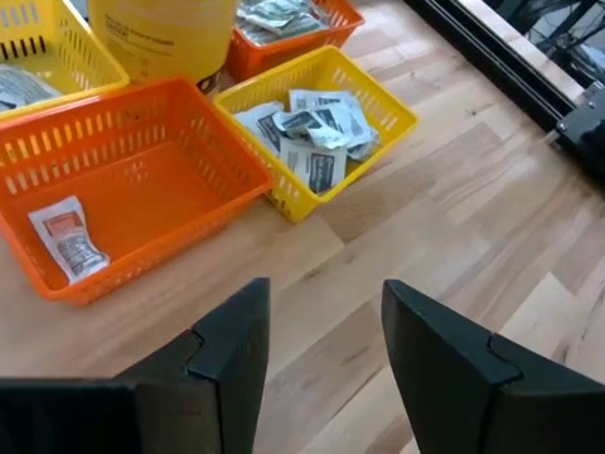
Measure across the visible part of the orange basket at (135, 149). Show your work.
True size ≈ 15.2 cm
Edge pixels: (3, 233), (215, 111)
Size in the image = √((215 - 3)² + (233 - 111)²) = 245 px
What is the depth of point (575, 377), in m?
0.059
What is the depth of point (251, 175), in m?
0.286
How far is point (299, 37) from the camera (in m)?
0.372
